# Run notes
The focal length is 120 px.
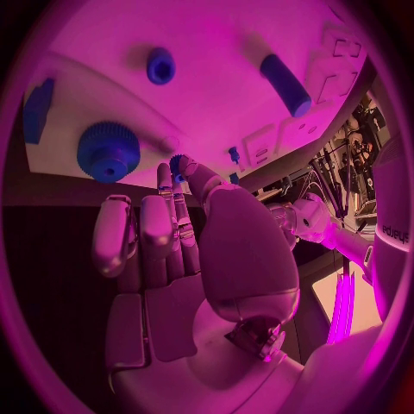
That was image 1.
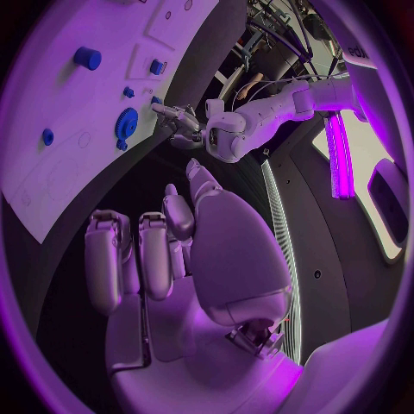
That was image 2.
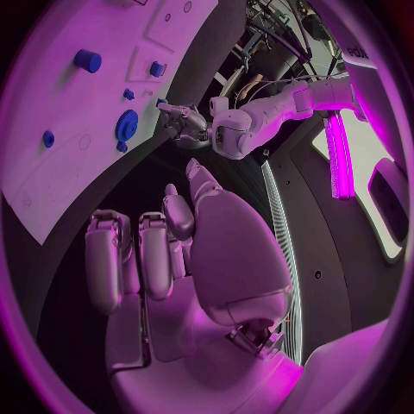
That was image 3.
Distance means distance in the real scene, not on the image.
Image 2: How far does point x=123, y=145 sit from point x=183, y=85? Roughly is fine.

~274 mm

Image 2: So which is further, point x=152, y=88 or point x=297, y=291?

I'd go with point x=297, y=291.

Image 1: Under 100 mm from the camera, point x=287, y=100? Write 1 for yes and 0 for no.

1

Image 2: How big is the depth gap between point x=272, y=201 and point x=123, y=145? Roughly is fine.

Close to 1839 mm.

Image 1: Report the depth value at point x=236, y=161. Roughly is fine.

About 166 mm from the camera.

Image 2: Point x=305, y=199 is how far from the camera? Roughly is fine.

Roughly 1392 mm.

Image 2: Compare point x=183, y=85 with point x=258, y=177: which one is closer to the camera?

Closer: point x=183, y=85

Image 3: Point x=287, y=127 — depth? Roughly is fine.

2269 mm, roughly.

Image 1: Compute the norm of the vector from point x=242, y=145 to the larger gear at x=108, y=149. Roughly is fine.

Roughly 168 mm.

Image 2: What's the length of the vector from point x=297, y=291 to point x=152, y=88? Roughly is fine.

Just about 1747 mm.

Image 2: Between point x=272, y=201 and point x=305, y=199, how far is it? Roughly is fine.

I get 700 mm.

